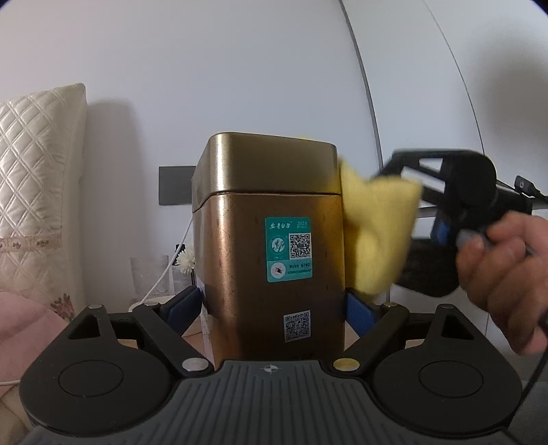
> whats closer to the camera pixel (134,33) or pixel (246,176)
pixel (246,176)
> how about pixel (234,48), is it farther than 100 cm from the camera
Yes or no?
No.
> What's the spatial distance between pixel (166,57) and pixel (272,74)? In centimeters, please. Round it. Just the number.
34
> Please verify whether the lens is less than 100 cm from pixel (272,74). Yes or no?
Yes.
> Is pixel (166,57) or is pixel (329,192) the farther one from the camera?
pixel (166,57)
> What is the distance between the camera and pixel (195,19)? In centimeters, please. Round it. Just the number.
61
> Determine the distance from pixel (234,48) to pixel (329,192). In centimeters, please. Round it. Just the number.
82
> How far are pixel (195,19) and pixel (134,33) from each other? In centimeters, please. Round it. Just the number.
21
